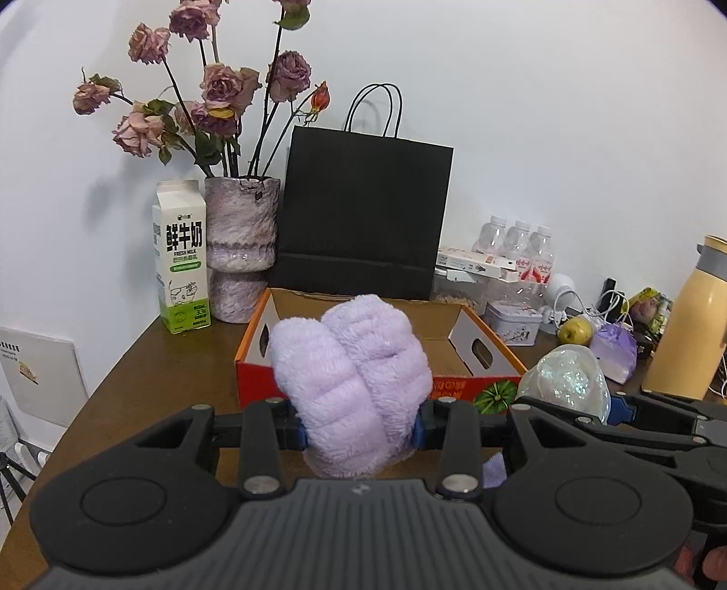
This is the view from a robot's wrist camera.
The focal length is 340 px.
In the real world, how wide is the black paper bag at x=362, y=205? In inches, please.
9.9in.
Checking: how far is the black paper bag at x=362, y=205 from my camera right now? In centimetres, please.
50.2cm.
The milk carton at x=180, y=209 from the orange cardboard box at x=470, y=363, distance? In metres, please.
0.486m.
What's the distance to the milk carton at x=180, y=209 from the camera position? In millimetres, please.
423mm.
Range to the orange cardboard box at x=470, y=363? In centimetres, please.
49.1cm.
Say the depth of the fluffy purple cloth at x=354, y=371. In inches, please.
4.4in.
